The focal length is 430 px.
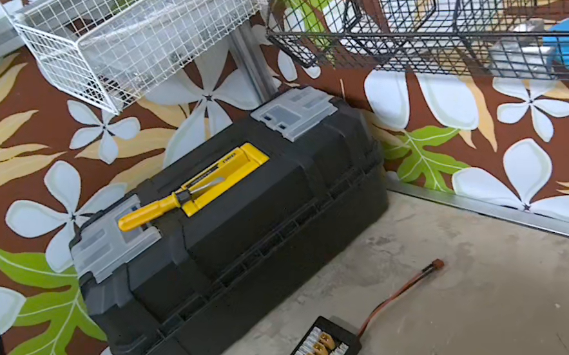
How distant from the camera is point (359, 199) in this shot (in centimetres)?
62.0

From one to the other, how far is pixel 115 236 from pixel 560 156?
55.8 centimetres

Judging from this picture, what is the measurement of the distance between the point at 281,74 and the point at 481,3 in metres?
0.407

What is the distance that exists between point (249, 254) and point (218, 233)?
5.0 centimetres

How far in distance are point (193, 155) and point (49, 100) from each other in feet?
0.621

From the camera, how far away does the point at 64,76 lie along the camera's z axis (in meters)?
0.561

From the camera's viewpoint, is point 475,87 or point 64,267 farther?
point 64,267

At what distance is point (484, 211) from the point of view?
59.7 cm

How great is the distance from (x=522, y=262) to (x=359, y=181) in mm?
236

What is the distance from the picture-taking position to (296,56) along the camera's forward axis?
28.77 inches

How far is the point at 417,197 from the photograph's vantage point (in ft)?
2.207

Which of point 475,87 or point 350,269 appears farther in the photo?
point 350,269

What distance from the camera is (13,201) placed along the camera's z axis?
2.027ft

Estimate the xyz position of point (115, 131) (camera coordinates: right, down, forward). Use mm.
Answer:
(-241, -62, 687)

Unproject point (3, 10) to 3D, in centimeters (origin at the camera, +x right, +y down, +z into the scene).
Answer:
(-30.7, -17.3, 54.5)

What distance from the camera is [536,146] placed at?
512 mm

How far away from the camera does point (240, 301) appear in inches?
22.65

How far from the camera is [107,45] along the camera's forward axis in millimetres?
502

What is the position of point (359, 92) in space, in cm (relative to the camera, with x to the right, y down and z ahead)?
(12.3, -12.6, 68.2)

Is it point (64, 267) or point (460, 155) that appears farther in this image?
point (64, 267)

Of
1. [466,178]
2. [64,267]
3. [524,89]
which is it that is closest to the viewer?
[524,89]

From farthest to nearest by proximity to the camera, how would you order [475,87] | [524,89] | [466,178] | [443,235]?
[466,178] > [443,235] > [475,87] > [524,89]

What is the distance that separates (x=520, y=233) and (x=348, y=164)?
9.77 inches
